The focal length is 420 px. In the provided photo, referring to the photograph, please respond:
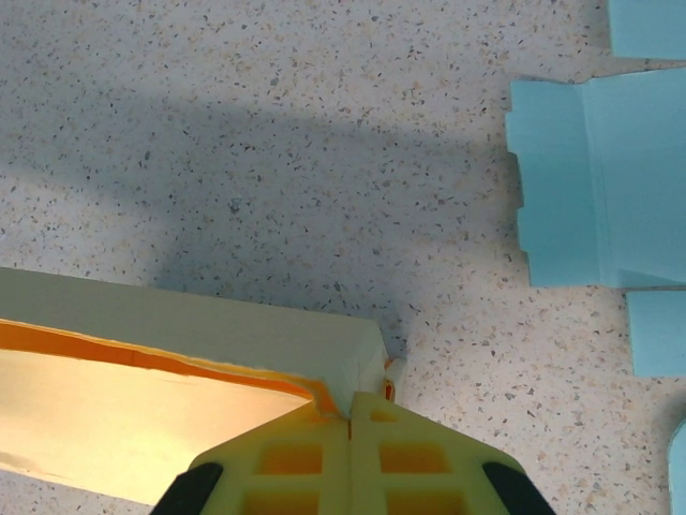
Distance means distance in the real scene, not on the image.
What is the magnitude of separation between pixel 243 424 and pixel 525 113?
0.18 meters

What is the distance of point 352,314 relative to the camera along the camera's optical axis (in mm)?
213

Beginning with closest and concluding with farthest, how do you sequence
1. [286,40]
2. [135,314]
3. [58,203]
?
[135,314]
[286,40]
[58,203]

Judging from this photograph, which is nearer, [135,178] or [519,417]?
[519,417]

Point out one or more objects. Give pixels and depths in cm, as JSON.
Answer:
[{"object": "blank", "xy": [600, 182], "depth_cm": 19.3}]

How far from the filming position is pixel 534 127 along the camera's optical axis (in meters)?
0.19

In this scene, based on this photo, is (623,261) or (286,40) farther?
(286,40)

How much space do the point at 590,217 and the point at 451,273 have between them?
67 millimetres

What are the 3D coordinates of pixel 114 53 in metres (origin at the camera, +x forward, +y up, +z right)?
(0.252, 0.127, -0.140)

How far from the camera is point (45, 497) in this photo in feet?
0.79

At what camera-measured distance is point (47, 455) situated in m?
0.12

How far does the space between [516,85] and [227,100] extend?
151mm

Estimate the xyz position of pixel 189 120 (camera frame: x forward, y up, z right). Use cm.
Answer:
(23.9, 8.1, -8.9)

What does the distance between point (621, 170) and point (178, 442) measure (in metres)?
0.21

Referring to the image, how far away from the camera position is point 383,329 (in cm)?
21.0

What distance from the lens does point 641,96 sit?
19.3 cm

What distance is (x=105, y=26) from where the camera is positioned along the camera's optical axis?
0.26m

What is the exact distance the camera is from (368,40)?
22.2 cm
